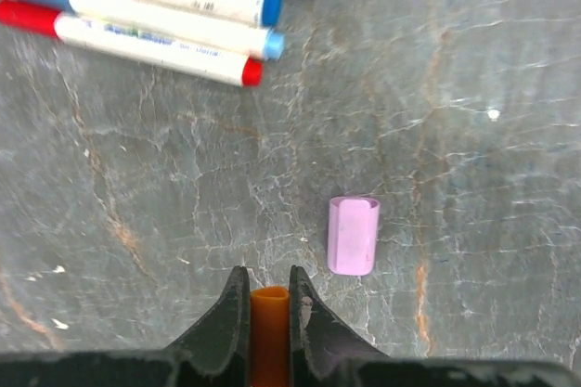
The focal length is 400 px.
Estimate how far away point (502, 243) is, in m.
0.200
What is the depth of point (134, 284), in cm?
24.8
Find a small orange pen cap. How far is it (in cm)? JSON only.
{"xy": [268, 335], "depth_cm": 10.8}
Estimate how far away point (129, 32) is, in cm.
17.3
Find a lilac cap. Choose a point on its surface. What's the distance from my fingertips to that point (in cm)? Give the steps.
Where the fingertips would meet: pixel (272, 274), depth ≈ 14.9 cm
Lilac cap: pixel (352, 235), depth ≈ 19.1 cm
Ahead = object depth − fingertip depth = 19.1 − 14.9 = 4.2 cm
Right of the fingertips ≈ 3.7 cm
Down from the fingertips ≈ -1.3 cm
Total distance = √(ahead² + right² + down²) = √(4.2² + 3.7² + (-1.3)²) = 5.7 cm
